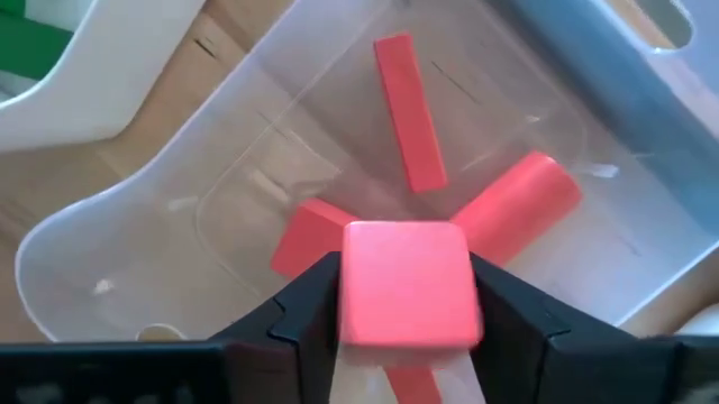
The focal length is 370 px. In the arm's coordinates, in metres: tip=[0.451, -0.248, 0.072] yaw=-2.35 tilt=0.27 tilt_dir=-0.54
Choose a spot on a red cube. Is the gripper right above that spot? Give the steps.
Red cube: pixel (404, 278)
Going straight down, the gripper lands at: (400, 265)
Error right in the picture ≈ -0.001 m
Error up in the picture ≈ 0.004 m
Picture right, in the arm's axes = (cos(yaw), sin(yaw)) = (cos(-2.35), sin(-2.35)) = (-0.703, -0.711)
Picture up, in the arm's axes = (-sin(yaw), cos(yaw)) = (0.711, -0.703)
Move = error right × picture right + error up × picture up = -0.001 × (-0.703, -0.711) + 0.004 × (0.711, -0.703) = (0.004, -0.002) m
Target = tip + move = (0.451, -0.248) + (0.004, -0.002) = (0.455, -0.250) m
Distance to move = √(0.004² + (-0.002)²) = 0.004 m
Lined up (within 0.02 m)? 0.004 < 0.02, so yes
